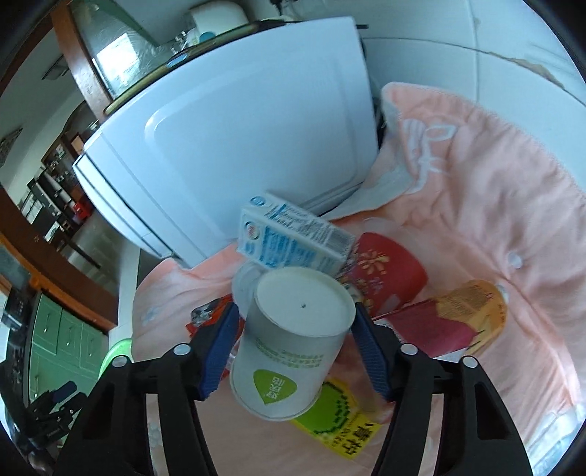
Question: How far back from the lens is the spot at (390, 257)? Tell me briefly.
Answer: Around 15 centimetres.

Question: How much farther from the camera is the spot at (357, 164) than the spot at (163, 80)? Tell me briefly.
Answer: 13 centimetres more distance.

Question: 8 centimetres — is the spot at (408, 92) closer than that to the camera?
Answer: No

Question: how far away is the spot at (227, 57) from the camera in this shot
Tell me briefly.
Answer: About 12 centimetres.

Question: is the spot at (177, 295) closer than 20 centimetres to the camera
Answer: No

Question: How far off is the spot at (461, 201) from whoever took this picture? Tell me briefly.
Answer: 17 centimetres.

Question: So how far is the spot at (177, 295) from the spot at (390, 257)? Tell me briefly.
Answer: Just about 28 centimetres.

